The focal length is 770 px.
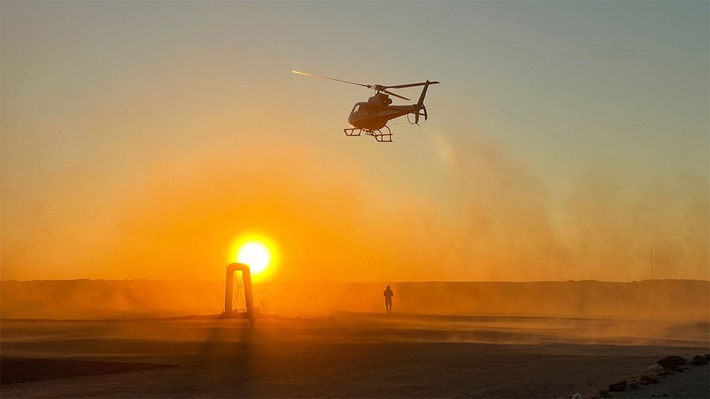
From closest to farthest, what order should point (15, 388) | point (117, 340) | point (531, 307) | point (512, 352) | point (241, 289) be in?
point (15, 388) → point (512, 352) → point (117, 340) → point (241, 289) → point (531, 307)

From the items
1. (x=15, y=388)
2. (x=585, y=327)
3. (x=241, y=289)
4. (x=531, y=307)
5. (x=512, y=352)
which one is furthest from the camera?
(x=531, y=307)

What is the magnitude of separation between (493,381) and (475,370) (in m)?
1.98

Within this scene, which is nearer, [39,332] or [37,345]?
[37,345]

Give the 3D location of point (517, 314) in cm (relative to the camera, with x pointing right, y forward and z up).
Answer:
(1142, 5369, -809)

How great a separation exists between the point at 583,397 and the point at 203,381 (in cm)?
881

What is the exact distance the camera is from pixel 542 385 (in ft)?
56.1

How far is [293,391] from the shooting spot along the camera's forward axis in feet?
55.7

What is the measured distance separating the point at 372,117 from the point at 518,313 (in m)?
23.6

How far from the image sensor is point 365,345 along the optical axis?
27.1 meters

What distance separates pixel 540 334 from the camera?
3203cm

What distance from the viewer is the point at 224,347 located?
2547 centimetres

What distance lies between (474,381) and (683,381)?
181 inches

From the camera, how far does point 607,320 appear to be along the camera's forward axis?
4362 centimetres

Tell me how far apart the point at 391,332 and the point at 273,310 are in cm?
2266

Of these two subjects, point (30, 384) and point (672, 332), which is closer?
point (30, 384)

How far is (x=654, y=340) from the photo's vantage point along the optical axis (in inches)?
1137

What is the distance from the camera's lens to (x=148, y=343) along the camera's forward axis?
90.9 feet

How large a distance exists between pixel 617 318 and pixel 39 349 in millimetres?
33377

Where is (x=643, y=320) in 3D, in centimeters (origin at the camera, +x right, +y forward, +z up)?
(1674, 4441, -701)

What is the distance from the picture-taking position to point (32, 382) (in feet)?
61.0

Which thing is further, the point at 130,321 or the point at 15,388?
the point at 130,321

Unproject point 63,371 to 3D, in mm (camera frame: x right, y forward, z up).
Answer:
(-7737, 20328, -4574)
